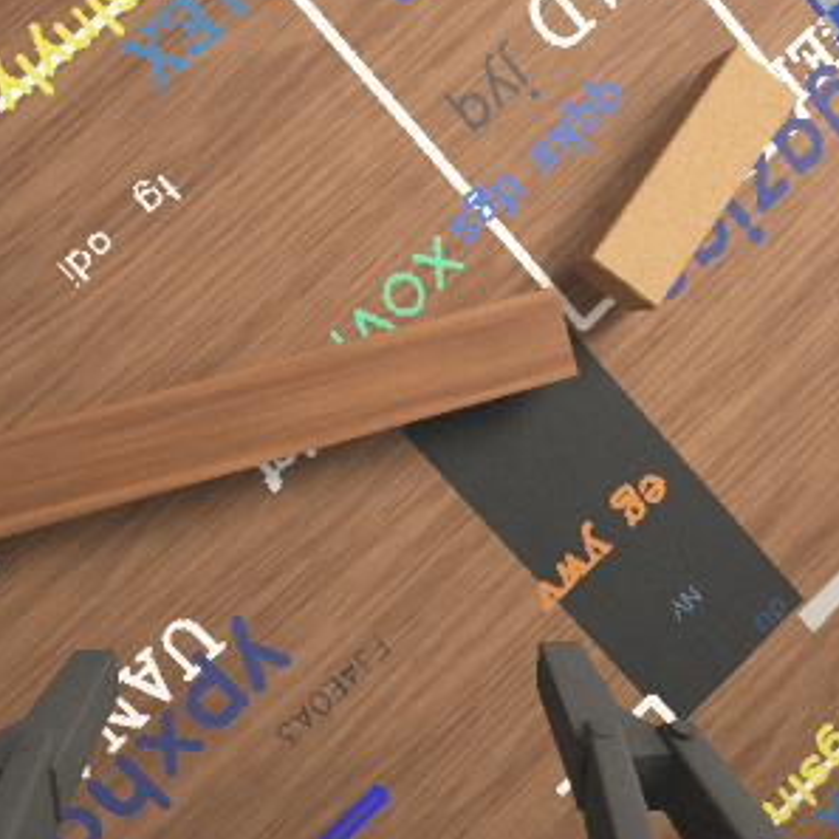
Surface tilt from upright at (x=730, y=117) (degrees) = 90
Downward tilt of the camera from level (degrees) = 78
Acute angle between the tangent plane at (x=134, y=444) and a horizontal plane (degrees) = 0
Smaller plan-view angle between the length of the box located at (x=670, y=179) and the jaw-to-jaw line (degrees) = 54
